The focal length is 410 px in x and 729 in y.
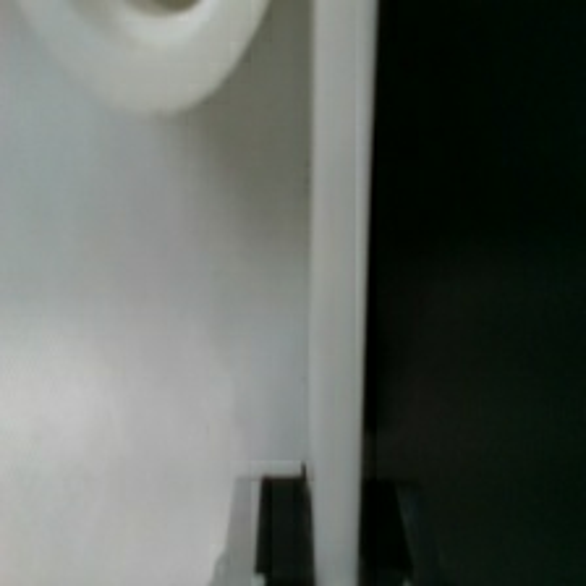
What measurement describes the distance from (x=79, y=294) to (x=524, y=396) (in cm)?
8.6

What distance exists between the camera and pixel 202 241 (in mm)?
80

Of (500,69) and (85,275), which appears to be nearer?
(500,69)

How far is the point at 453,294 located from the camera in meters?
0.070

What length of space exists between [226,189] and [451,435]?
0.049 meters

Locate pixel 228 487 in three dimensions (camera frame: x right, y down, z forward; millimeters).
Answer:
(-13, 21, 77)

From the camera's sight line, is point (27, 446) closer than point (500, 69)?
No

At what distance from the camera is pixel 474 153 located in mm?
65

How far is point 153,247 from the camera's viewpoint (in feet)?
0.268

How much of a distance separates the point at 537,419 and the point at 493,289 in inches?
0.71

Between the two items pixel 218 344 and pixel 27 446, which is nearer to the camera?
pixel 218 344

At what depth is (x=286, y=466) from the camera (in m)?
0.076

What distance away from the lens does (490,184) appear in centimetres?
6.6

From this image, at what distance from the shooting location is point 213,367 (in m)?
0.071

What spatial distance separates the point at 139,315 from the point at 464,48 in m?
0.066

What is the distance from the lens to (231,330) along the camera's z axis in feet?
0.231

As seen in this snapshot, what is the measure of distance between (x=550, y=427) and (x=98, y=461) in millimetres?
93

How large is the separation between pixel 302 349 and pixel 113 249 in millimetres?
40

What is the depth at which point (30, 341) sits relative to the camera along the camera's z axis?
0.086 metres

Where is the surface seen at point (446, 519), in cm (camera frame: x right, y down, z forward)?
(2.8, 2.5, 7.9)

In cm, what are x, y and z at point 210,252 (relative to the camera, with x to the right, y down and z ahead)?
(-1.7, -0.4, 7.9)
